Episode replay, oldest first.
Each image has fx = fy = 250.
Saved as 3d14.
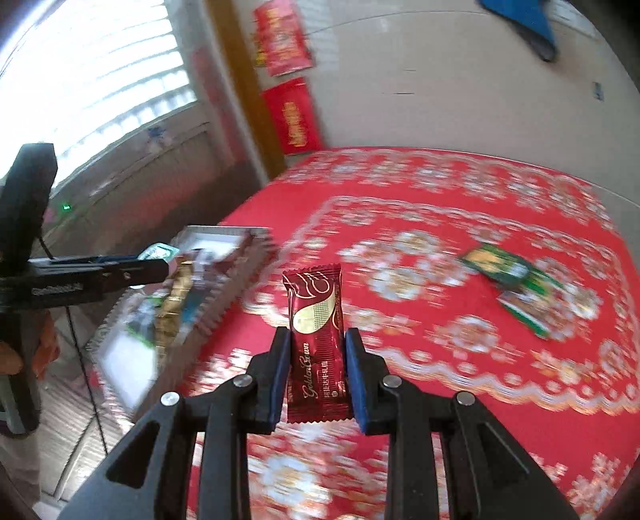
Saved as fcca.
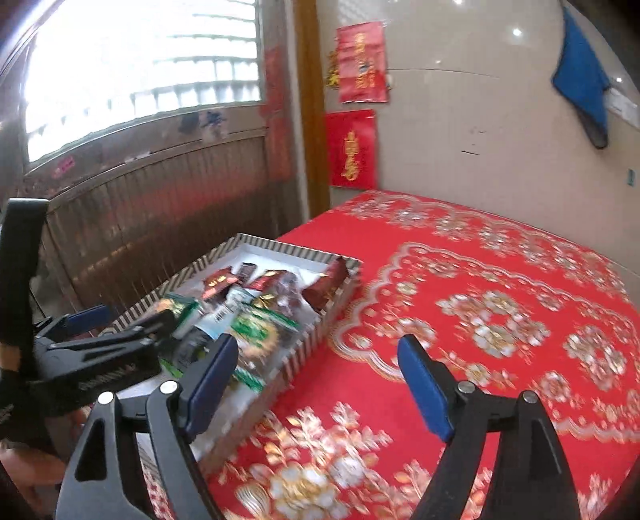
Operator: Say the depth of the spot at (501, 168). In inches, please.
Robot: Its depth is about 18.8 inches.
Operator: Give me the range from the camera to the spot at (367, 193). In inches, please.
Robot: 27.7 inches, roughly.
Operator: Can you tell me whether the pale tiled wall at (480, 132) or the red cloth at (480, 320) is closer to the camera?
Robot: the red cloth
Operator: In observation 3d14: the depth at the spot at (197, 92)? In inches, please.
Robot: Close to 21.1 inches.
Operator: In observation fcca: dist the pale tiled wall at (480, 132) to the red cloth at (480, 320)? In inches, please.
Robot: The distance is about 20.8 inches.
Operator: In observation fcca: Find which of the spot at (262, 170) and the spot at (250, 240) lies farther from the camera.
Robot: That's the spot at (262, 170).
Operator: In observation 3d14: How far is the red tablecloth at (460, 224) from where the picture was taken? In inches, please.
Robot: About 12.4 inches.
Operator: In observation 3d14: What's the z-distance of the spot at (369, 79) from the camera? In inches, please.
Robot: About 19.7 inches.
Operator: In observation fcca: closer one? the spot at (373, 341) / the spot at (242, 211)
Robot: The nearer one is the spot at (373, 341).
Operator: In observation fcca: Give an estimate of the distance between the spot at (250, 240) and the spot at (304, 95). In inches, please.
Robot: They're about 21.3 inches apart.
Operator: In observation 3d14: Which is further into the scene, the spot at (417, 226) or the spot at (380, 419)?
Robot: The spot at (417, 226) is deeper.
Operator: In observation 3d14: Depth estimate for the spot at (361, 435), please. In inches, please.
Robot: Looks like 6.6 inches.
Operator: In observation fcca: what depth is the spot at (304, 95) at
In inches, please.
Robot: 24.5 inches, roughly.
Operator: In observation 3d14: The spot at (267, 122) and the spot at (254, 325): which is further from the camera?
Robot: The spot at (267, 122) is the farther one.
